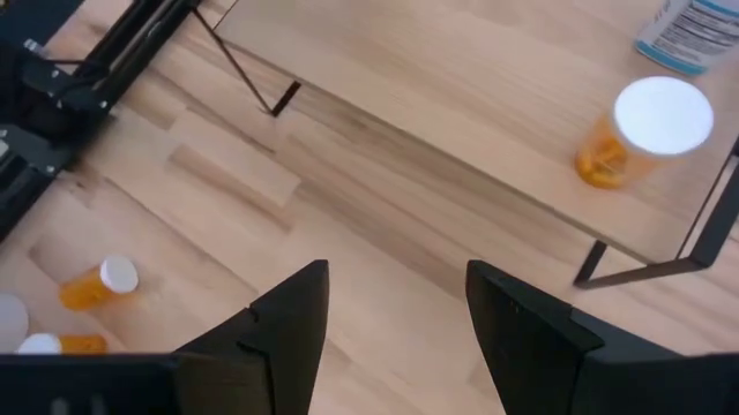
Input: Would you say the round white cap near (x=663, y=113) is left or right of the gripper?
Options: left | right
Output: right
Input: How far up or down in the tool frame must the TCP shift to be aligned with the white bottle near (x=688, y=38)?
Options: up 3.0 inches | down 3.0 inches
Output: up 3.0 inches
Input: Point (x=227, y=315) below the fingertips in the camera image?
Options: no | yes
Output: yes
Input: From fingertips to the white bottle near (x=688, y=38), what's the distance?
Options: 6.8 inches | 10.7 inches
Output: 10.7 inches
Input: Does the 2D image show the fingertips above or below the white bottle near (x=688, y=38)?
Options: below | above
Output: below
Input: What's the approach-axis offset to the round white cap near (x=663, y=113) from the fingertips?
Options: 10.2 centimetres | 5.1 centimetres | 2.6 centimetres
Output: 10.2 centimetres
